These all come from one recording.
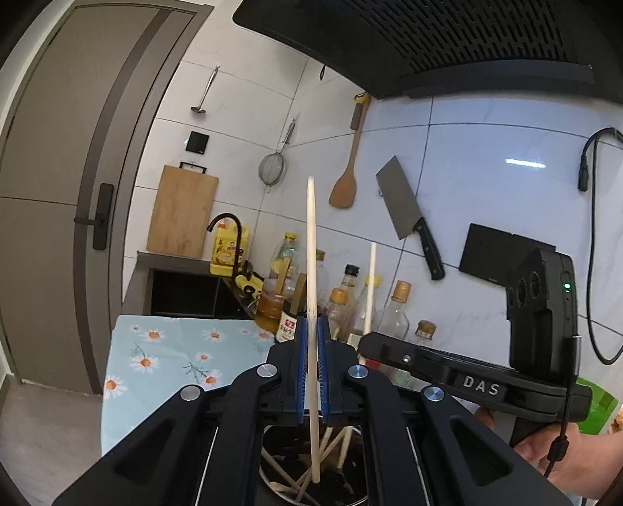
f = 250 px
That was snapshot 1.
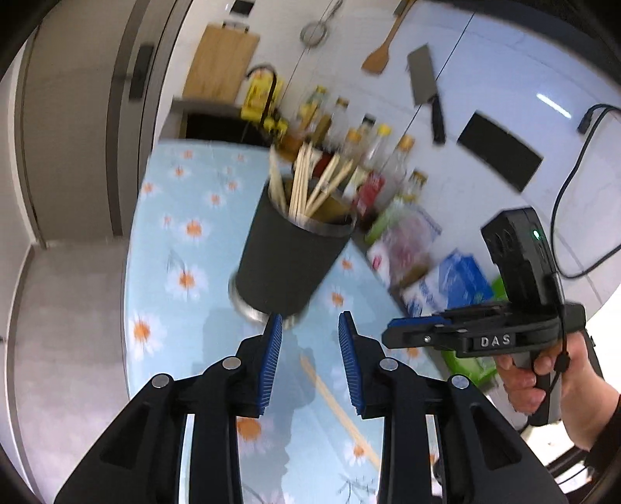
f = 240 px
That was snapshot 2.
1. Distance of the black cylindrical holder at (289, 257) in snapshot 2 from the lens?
It's about 0.228 meters away.
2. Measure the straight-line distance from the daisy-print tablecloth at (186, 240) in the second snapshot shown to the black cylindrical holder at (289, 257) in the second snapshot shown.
Approximately 0.209 meters.
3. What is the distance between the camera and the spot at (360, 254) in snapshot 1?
Somewhere near 0.587 meters.
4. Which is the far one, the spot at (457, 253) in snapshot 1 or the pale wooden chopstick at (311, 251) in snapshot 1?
Farther: the spot at (457, 253) in snapshot 1
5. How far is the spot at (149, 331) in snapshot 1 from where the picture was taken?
0.451 meters.
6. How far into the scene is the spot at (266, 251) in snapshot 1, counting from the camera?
Somewhere near 0.999 meters.
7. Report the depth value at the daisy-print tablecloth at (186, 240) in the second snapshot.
0.339 meters.
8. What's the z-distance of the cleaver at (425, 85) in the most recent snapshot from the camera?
Maybe 0.403 meters.
